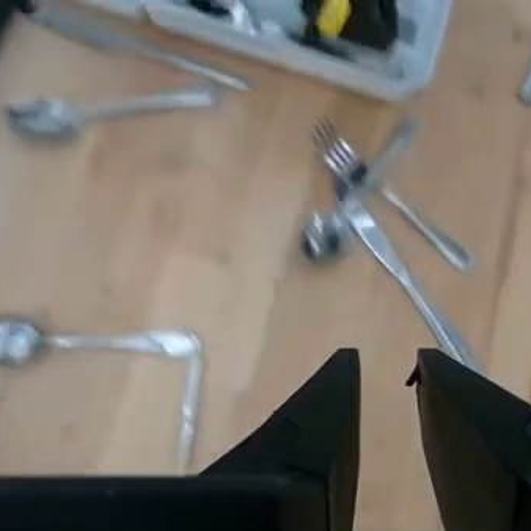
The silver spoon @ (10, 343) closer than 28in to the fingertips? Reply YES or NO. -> YES
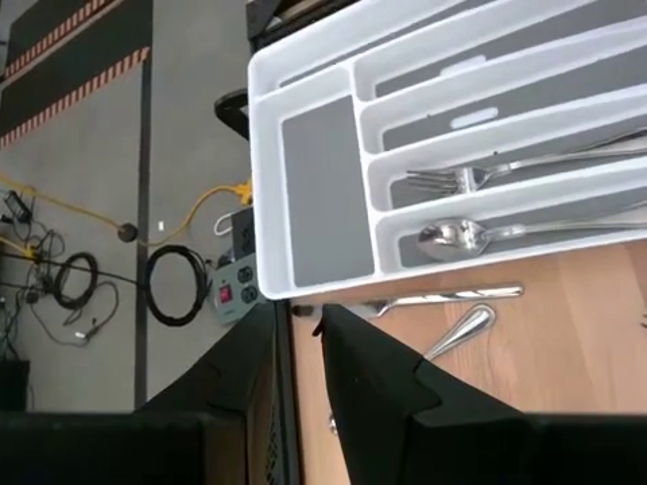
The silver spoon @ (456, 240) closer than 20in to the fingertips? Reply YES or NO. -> YES
